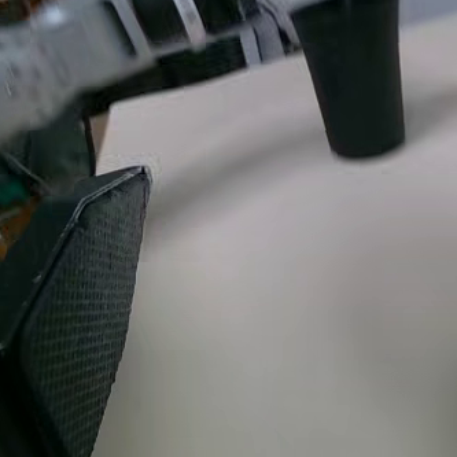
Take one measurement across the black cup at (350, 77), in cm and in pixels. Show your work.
Actual size ≈ 6.6 cm
Opposite edges: (315, 83), (400, 69)
Size in the image = √((400 - 315)² + (83 - 69)²) = 86 px
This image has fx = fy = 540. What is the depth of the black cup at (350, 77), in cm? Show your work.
Depth = focal length × actual size / size in the image = 540 × 6.6 / 86 = 41.4 cm
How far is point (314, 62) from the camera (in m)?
0.407
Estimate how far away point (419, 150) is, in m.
0.428
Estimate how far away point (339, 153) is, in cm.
44.4
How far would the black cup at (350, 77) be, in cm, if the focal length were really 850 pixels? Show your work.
Depth = focal length × actual size / size in the image = 850 × 6.6 / 86 = 65.2 cm
